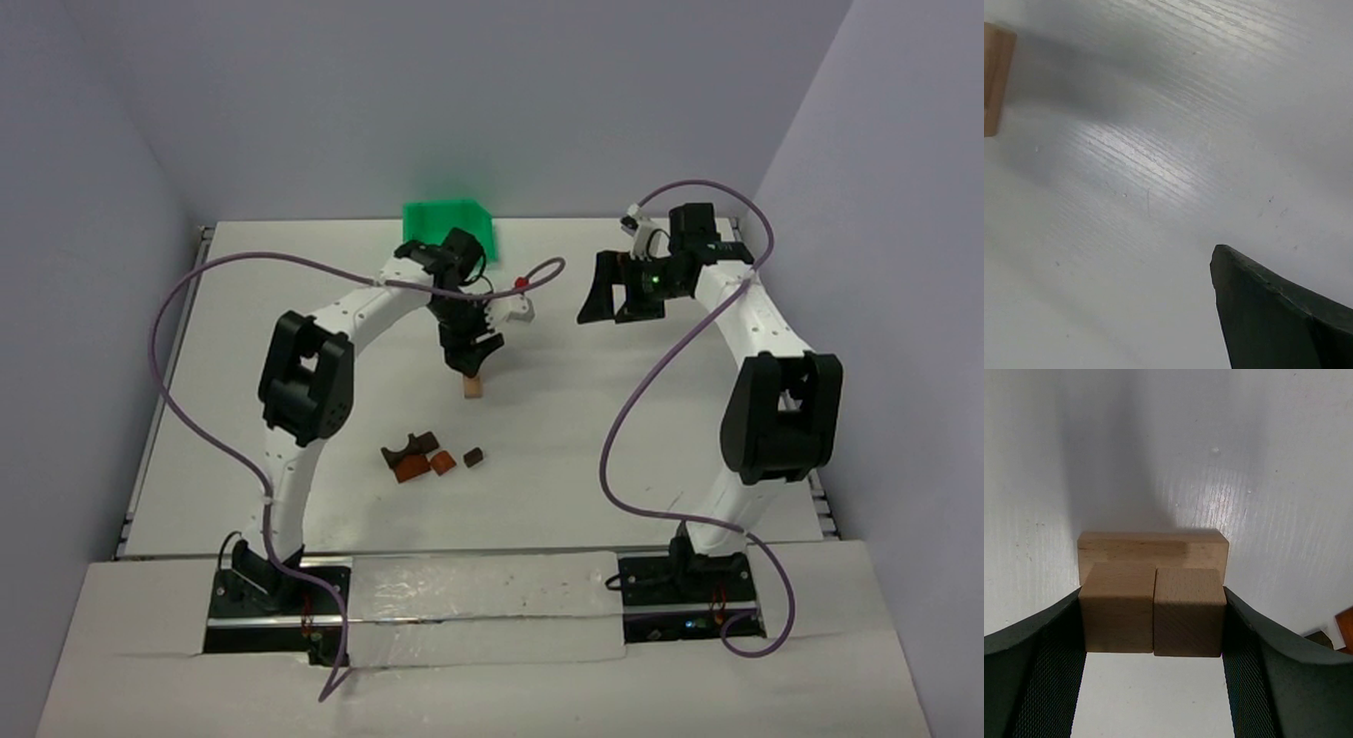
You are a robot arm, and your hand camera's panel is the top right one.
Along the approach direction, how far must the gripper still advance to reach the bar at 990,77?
20.5 cm from the fingertips.
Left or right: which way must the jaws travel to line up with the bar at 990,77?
Pretty sure it's left.
